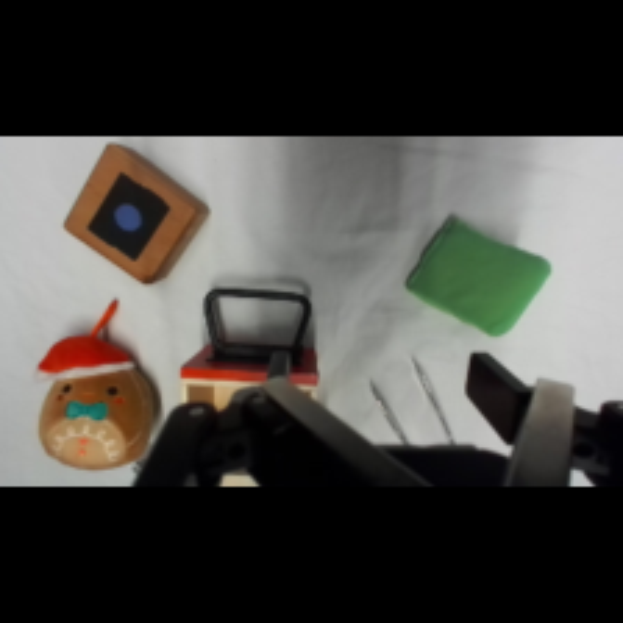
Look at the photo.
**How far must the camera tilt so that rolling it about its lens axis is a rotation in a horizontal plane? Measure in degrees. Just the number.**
14

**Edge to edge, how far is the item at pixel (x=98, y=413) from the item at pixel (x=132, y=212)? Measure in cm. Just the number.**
4.5

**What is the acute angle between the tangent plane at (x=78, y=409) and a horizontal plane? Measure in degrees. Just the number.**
26

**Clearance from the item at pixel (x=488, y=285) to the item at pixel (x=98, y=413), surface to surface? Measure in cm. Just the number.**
29.6

